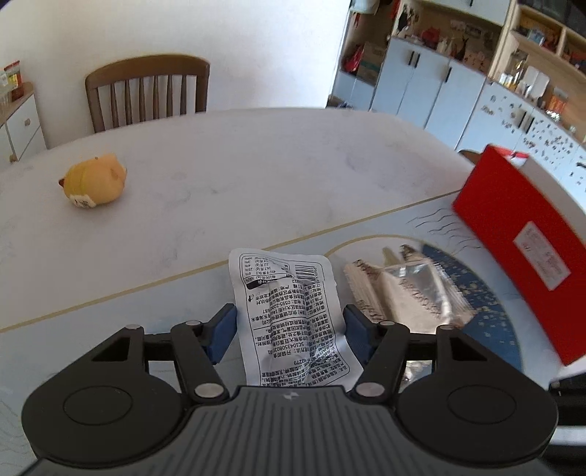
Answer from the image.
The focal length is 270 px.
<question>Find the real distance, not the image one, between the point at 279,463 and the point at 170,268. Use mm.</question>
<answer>Roughly 188 millimetres in a straight line.</answer>
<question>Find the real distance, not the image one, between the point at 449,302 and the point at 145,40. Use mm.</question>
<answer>Roughly 1081 millimetres in a straight line.</answer>
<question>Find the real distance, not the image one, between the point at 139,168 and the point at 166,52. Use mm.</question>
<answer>Roughly 788 millimetres in a straight line.</answer>
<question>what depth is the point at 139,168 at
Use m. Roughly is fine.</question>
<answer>Depth: 0.28 metres.</answer>
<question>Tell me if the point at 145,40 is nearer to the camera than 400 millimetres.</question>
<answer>no</answer>
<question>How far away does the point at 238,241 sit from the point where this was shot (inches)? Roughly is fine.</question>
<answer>Depth: 9 inches.</answer>
